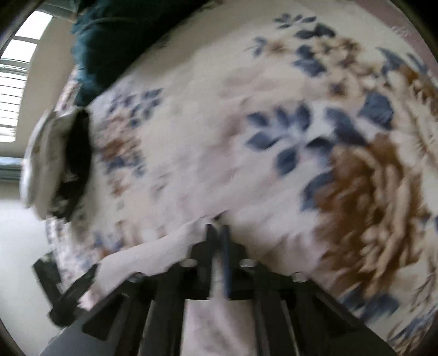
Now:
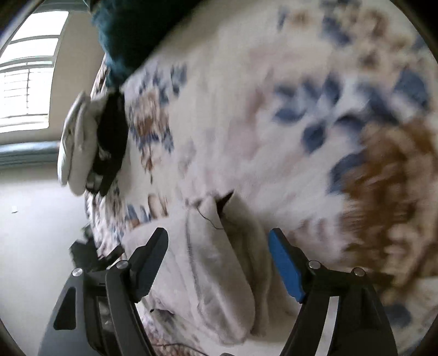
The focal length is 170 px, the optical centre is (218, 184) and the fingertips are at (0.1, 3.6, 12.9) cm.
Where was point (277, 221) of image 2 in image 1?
[257, 240]
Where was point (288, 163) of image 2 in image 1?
[263, 186]
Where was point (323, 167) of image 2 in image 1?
[296, 187]
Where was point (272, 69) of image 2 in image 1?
[247, 98]
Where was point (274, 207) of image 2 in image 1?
[253, 227]
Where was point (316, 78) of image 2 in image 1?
[289, 106]
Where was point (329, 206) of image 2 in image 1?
[304, 221]
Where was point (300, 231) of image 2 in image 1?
[280, 247]
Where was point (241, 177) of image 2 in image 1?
[217, 201]
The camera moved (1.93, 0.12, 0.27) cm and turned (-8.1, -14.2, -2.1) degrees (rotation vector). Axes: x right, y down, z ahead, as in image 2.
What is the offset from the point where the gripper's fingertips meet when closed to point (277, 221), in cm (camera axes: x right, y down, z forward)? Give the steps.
Match in image 1: (257, 240)
Lens distortion: too large to triangulate
Depth by eye ≈ 14.5 cm
Right of the camera ≈ 5.3 cm
Down from the camera ≈ 3.4 cm
From the fingertips = (right, down, depth) − fingertips = (5.3, 3.4, 14.5) − (0.1, 3.6, 12.9) = (5.2, -0.2, 1.6) cm
Between the fingers? no
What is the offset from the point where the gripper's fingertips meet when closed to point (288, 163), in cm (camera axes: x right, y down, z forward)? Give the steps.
Match in image 1: (263, 186)
Lens distortion: too large to triangulate
Depth by eye ≈ 13.7 cm
Right of the camera ≈ 6.0 cm
Down from the camera ≈ -1.8 cm
From the fingertips = (right, down, depth) − fingertips = (6.0, -1.8, 13.7) − (0.1, 3.6, 12.9) = (5.9, -5.4, 0.8) cm
Between the fingers? no
